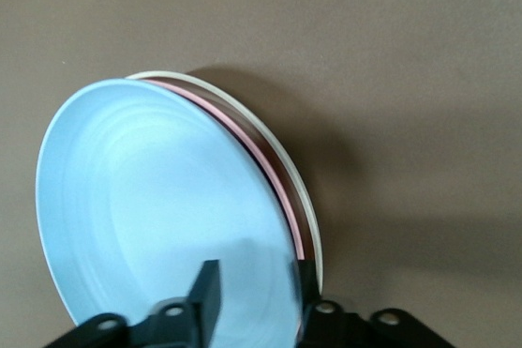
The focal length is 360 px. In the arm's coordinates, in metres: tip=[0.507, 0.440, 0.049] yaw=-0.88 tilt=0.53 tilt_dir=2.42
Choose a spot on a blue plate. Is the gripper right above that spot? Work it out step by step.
Blue plate: at (149, 192)
Going straight down, the gripper lands at: (280, 259)
Offset right in the picture: about -0.089 m
Offset up in the picture: about 0.023 m
Picture right, in the arm's axes = (cos(yaw), sin(yaw)) = (cos(-0.88), sin(-0.88)) = (0.637, -0.771)
Picture up, in the arm's axes = (-sin(yaw), cos(yaw)) = (0.771, 0.637)
Move = offset right * picture right + offset up * picture up = -0.089 * (0.637, -0.771) + 0.023 * (0.771, 0.637) = (-0.039, 0.083) m
Goal = tip + move = (0.507, 0.440) + (-0.039, 0.083) = (0.468, 0.523) m
Distance to move = sqrt((-0.039)^2 + 0.083^2) = 0.092 m
Lined up (within 0.02 m)? 0.092 >= 0.02, so no
